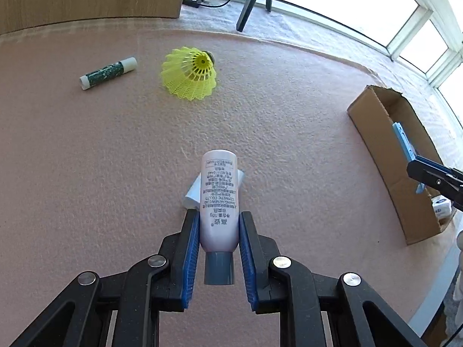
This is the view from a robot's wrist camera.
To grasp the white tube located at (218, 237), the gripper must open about 1.9 cm.
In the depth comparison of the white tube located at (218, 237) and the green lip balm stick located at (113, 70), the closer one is the white tube.
